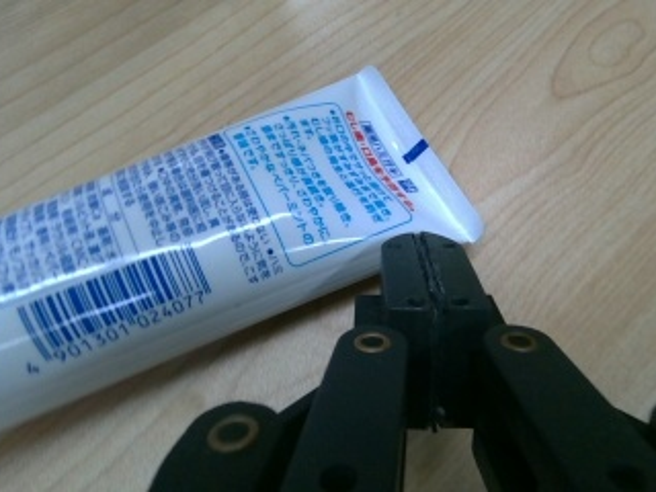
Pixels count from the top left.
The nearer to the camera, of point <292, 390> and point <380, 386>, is point <380, 386>.
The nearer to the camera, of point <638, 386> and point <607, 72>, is point <638, 386>.
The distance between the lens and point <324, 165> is 11 centimeters.
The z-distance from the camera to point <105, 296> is 9 centimeters.
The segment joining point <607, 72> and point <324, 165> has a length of 10 centimeters.
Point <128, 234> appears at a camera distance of 10 centimeters.
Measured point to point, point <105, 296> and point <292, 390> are 5 centimeters apart.
